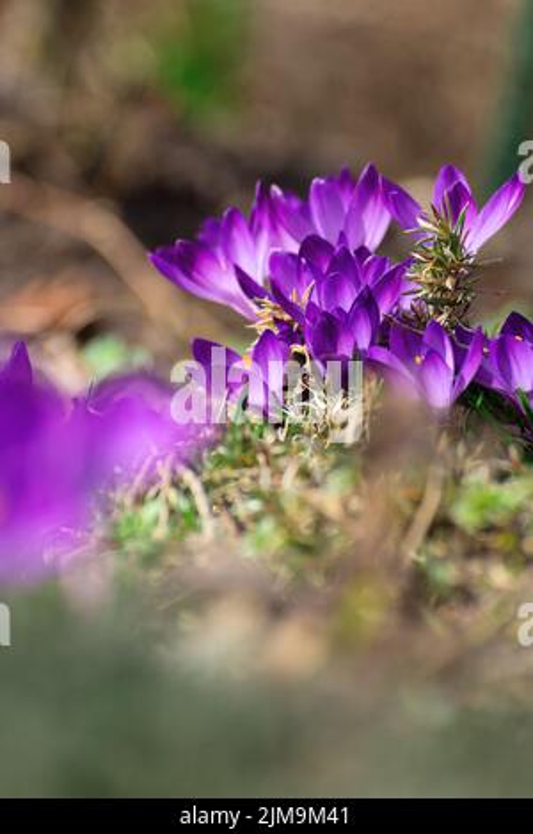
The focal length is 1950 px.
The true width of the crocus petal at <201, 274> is 1.5 centimetres.
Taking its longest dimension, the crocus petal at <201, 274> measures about 3.9 centimetres.
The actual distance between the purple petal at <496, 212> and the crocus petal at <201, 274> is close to 10.7 centimetres.
